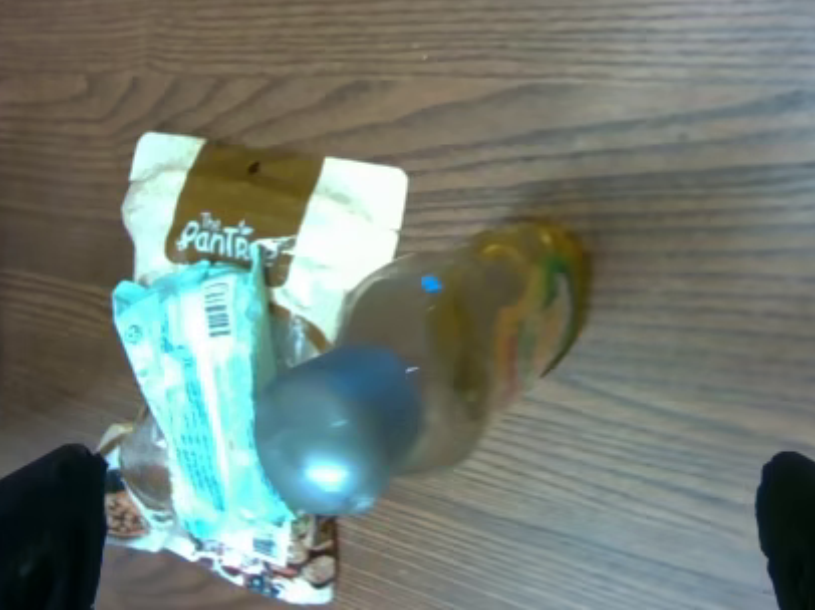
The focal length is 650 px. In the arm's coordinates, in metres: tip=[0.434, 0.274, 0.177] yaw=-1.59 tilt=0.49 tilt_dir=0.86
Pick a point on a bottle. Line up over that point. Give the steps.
Bottle: at (460, 318)
Where the gripper would land: (622, 282)
Error right in the picture ≈ -0.024 m
Error up in the picture ≈ 0.008 m, after correcting for the viewing angle (in raw pixels, the point is below the landing spot)
Picture right, in the arm's axes = (cos(yaw), sin(yaw)) = (cos(-1.59), sin(-1.59)) = (-0.019, -1.000)
Picture up, in the arm's axes = (-sin(yaw), cos(yaw)) = (1.000, -0.019)
Move = error right × picture right + error up × picture up = -0.024 × (-0.019, -1.000) + 0.008 × (1.000, -0.019) = (0.008, 0.024) m
New position = tip + move = (0.434, 0.274) + (0.008, 0.024) = (0.442, 0.298) m
Distance to move = √(0.008² + 0.024²) = 0.025 m
Lined up to begin with (within 0.02 m)? 0.025 ≥ 0.02, so no
